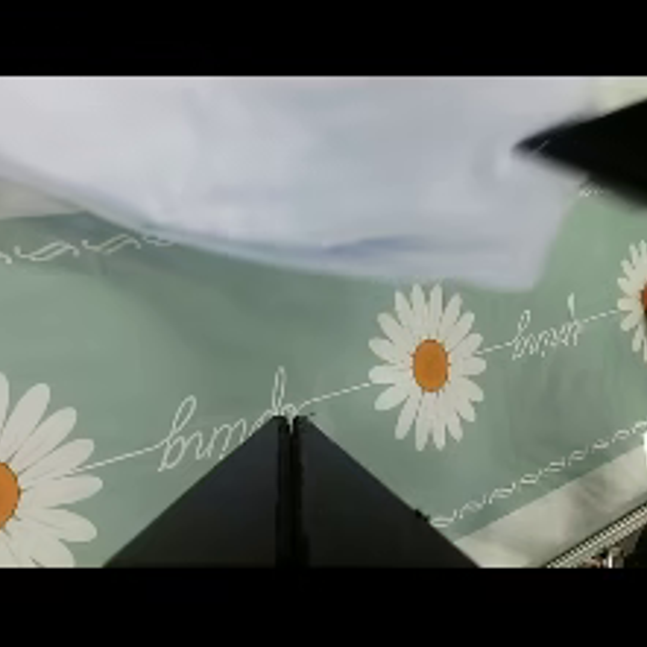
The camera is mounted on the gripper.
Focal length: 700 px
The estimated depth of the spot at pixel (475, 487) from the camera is 52.6 cm.
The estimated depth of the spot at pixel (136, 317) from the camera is 37.8 cm.
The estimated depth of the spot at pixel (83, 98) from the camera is 36.9 cm.
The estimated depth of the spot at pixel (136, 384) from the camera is 37.6 cm.
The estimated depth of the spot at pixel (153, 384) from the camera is 38.2 cm.
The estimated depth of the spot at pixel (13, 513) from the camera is 33.5 cm.
